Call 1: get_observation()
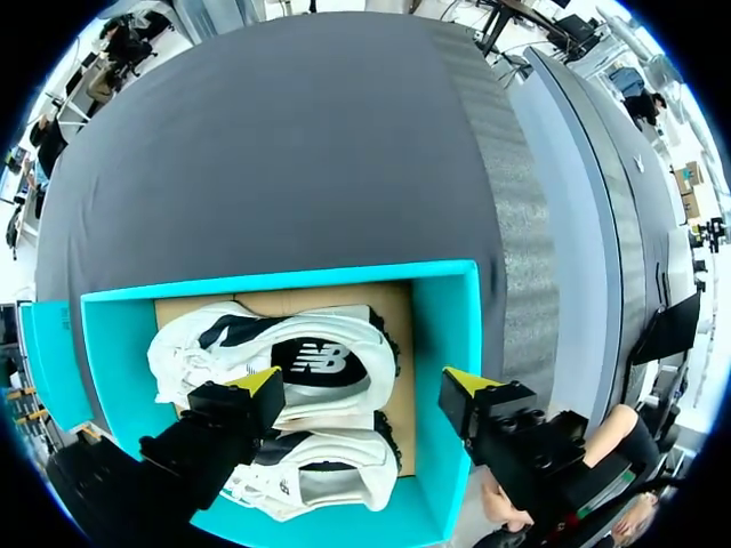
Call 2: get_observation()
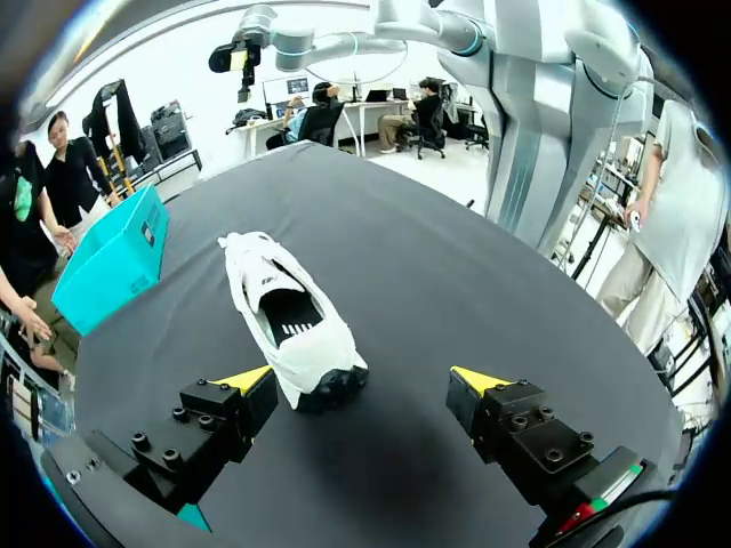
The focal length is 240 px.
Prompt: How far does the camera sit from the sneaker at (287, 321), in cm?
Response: 26 cm

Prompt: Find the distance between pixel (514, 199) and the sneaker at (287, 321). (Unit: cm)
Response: 72 cm

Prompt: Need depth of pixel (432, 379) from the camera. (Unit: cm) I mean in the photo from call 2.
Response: 24 cm

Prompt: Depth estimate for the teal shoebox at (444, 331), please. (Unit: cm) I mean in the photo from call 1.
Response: 18 cm

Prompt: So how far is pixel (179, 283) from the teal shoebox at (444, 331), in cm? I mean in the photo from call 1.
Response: 20 cm

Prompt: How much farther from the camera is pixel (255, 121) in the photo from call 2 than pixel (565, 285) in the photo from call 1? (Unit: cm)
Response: 171 cm

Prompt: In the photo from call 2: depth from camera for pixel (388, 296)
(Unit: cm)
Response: 33 cm

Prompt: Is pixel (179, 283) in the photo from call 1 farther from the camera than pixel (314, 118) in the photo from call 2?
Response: nope

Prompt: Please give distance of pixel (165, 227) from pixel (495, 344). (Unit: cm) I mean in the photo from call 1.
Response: 49 cm

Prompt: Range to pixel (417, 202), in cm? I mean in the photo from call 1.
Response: 28 cm

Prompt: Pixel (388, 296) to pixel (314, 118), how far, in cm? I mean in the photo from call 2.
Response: 216 cm

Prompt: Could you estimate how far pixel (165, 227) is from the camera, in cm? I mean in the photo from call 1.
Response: 26 cm

